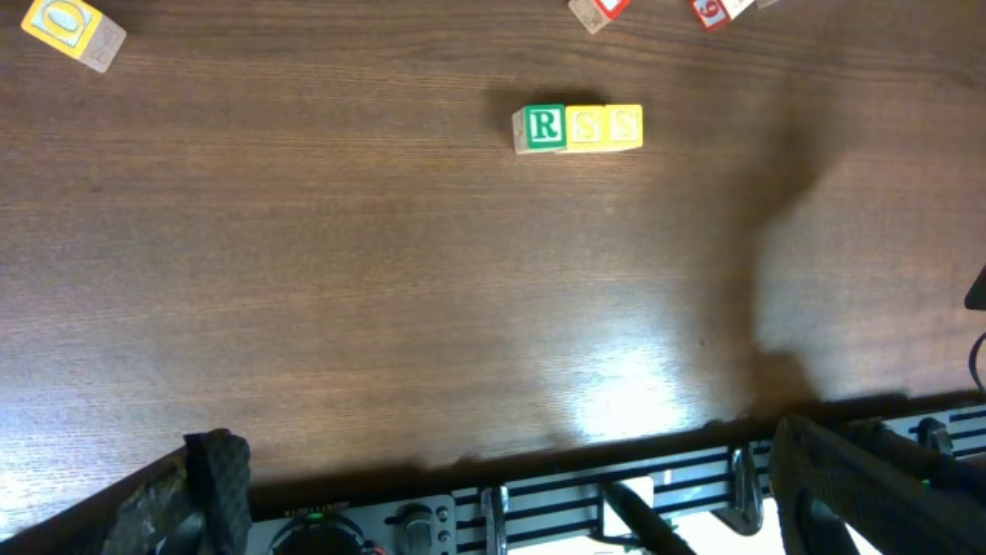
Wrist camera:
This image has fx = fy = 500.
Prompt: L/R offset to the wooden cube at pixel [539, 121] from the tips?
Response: Lining my fingers up with the wooden cube at pixel [539, 121] takes a sideways move of 3.3 centimeters to the right.

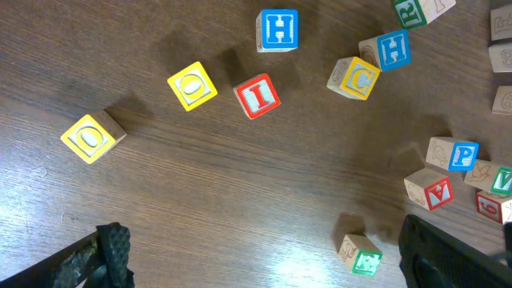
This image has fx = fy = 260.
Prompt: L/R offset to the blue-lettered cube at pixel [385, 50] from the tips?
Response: Lining my fingers up with the blue-lettered cube at pixel [385, 50] takes a sideways move of 11.5 centimeters to the right.

